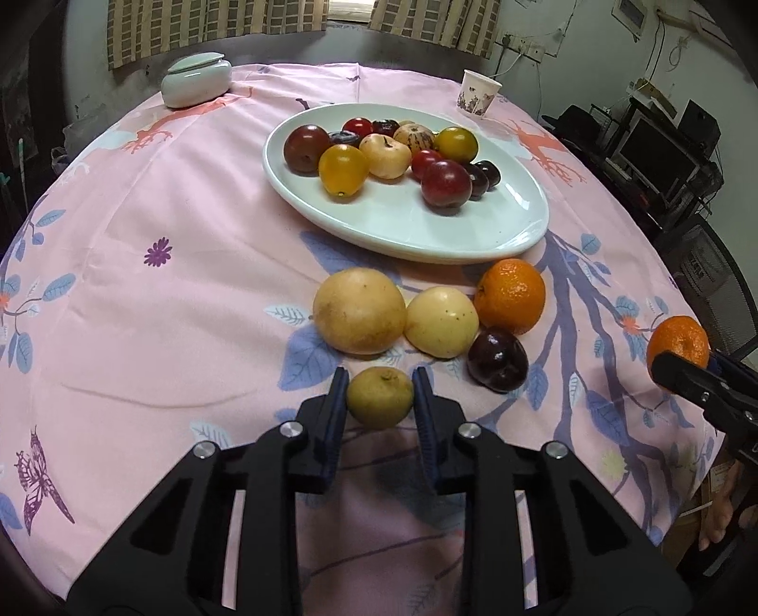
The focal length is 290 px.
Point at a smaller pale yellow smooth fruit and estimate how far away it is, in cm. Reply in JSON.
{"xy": [441, 322], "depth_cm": 13.6}
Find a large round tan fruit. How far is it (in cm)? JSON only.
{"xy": [359, 311], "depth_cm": 13.0}
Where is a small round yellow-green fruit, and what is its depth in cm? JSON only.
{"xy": [380, 397], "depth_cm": 10.3}
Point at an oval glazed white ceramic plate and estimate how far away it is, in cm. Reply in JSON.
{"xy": [407, 232], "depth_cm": 20.2}
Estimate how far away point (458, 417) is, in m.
0.088
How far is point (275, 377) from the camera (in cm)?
13.1
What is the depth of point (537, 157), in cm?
36.4
